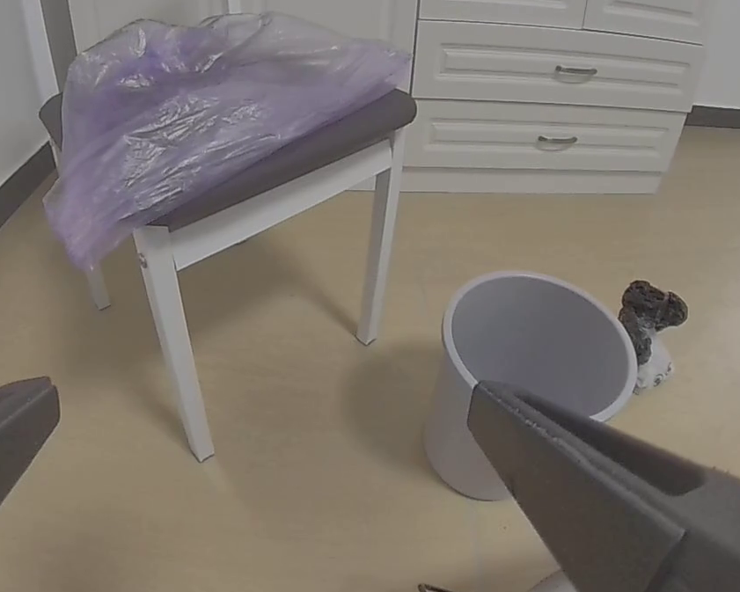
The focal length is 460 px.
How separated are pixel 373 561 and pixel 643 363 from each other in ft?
1.699

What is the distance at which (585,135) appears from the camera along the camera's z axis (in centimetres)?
110.8

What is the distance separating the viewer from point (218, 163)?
1.063 ft

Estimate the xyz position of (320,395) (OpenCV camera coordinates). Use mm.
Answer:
(-73, 156, 730)

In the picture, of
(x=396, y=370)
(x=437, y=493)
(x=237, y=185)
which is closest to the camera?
(x=237, y=185)

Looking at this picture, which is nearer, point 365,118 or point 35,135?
point 365,118

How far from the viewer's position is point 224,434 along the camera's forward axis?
2.155 ft

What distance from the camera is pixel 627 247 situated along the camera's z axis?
1087 mm

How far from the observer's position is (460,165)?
1.135 meters

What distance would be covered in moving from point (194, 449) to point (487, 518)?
39.8 centimetres

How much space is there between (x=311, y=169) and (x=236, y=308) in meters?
0.470

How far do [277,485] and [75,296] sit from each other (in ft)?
1.772

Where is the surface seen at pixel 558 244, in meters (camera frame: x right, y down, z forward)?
(0.445, -0.105, 1.074)

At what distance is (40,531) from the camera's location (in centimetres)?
49.2

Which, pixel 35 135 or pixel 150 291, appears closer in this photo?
pixel 150 291

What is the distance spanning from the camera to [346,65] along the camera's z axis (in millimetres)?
450

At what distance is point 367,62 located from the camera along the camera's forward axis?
0.454 metres

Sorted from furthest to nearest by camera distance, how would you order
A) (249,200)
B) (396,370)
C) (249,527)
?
(396,370)
(249,527)
(249,200)

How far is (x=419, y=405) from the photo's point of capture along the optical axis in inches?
29.08

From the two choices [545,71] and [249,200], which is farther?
[545,71]

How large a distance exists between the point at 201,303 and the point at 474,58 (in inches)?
30.86

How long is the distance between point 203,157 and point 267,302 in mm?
557

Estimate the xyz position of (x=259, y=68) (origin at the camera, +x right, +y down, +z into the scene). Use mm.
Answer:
(-115, -246, 443)
